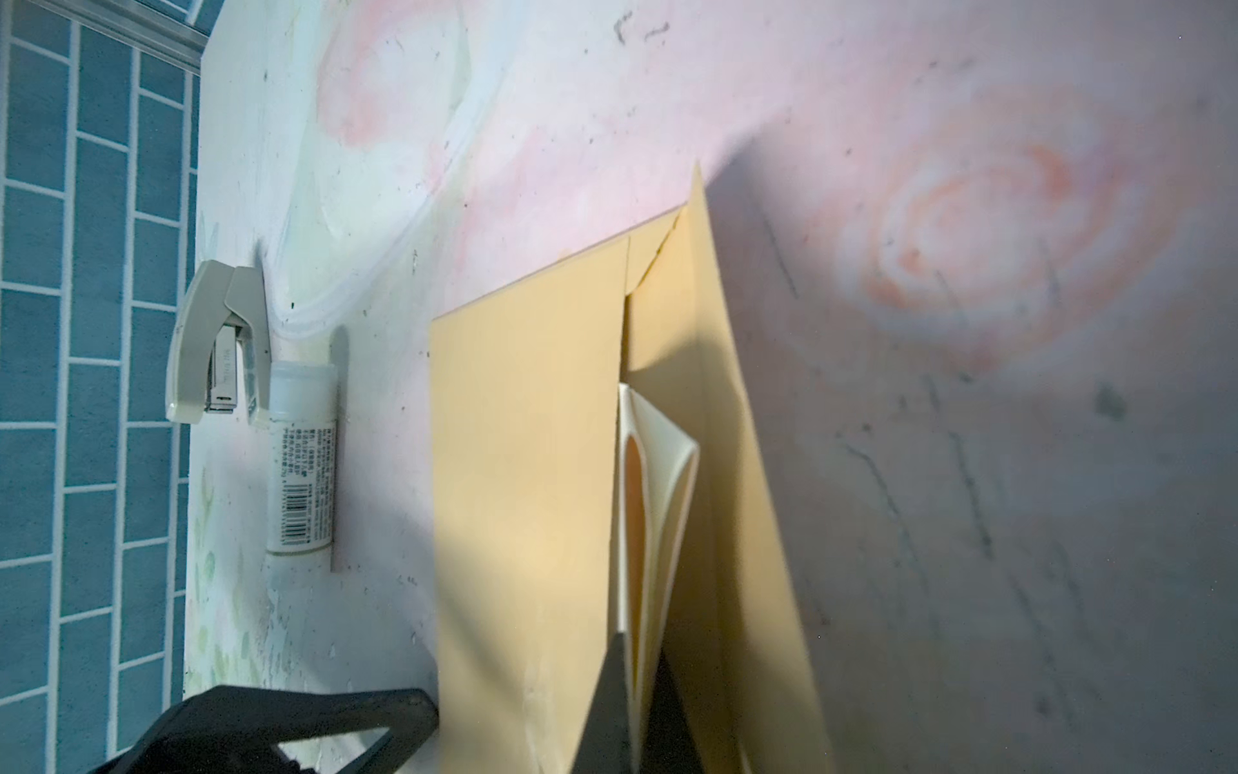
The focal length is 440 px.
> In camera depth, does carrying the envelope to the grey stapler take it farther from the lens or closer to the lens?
farther
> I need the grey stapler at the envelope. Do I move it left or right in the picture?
right
